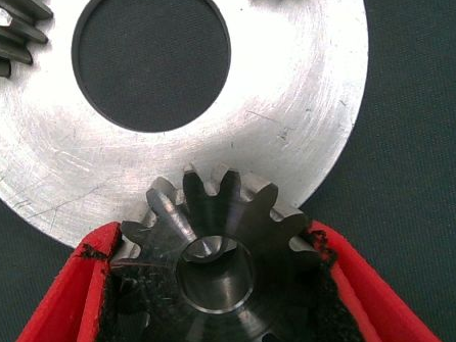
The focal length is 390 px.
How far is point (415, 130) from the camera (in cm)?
13.7
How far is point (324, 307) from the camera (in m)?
0.075
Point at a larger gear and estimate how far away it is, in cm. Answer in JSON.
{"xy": [222, 257], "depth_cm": 8.9}
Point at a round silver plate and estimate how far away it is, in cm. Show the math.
Position in the image: (74, 172)
Endpoints: (13, 68), (365, 68)
Span in the image = 365 − 13 = 352 px
Physical span ≈ 11.6 cm
Depth = focal length × physical span ÷ span in the image = 390 × 11.6 ÷ 352 = 12.9 cm
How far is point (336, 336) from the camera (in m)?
0.070
